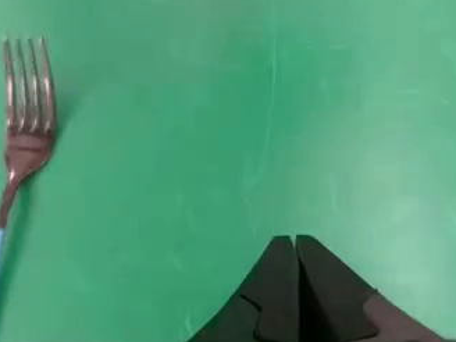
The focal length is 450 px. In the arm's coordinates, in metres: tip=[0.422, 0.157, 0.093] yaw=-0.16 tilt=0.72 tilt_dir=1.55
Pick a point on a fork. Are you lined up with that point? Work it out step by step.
Fork: pixel (32, 117)
Where the gripper would land if lowered straight down: (291, 296)
Offset right in the picture: about -0.127 m
Offset up in the picture: about 0.087 m
Picture right, in the arm's axes = (cos(yaw), sin(yaw)) = (cos(-0.16), sin(-0.16)) = (0.987, -0.159)
Picture up, in the arm's axes = (-sin(yaw), cos(yaw)) = (0.159, 0.987)
Move = offset right * picture right + offset up * picture up = -0.127 * (0.987, -0.159) + 0.087 * (0.159, 0.987) = (-0.112, 0.106) m
New position = tip + move = (0.422, 0.157) + (-0.112, 0.106) = (0.310, 0.263) m
Distance to move = sqrt((-0.112)^2 + 0.106^2) = 0.154 m
Lined up (within 0.02 m)? 0.154 >= 0.02, so no
